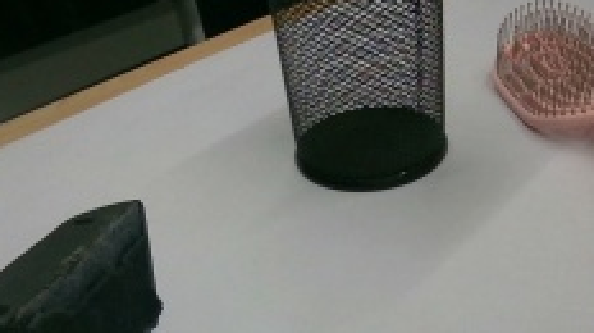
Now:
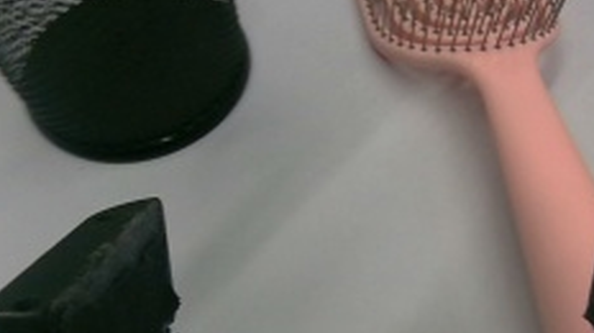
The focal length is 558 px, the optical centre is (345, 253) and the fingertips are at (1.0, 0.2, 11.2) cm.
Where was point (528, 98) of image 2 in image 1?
out of view
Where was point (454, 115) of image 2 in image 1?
out of view
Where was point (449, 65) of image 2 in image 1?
[590, 118]
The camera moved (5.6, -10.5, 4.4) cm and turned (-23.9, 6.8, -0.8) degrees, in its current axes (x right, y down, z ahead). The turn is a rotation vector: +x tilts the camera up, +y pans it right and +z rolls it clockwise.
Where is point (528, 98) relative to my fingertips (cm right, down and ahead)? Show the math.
In image 1: out of view, so can't triangulate
Estimated depth ≈ 17.4 cm
Right of the camera = (x − centre x) × depth ÷ focal length = (528 − 345) × 17.4 ÷ 558 = 5.7 cm
Down from the camera = (y − centre y) × depth ÷ focal length = (98 − 253) × 17.4 ÷ 558 = -4.8 cm
From the fingertips = (right, down, depth) − fingertips = (5.7, -4.8, 17.4) − (1.0, 0.2, 11.2) = (4.7, -5.0, 6.2) cm
Between the fingers? no
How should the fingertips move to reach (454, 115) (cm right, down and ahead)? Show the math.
In image 1: out of view, so can't triangulate
Estimated depth ≈ 20.1 cm
Right of the camera = (x − centre x) × depth ÷ focal length = (454 − 345) × 20.1 ÷ 558 = 3.9 cm
Down from the camera = (y − centre y) × depth ÷ focal length = (115 − 253) × 20.1 ÷ 558 = -5.0 cm
From the fingertips = (right, down, depth) − fingertips = (3.9, -5.0, 20.1) − (1.0, 0.2, 11.2) = (2.9, -5.2, 8.9) cm
Between the fingers? no
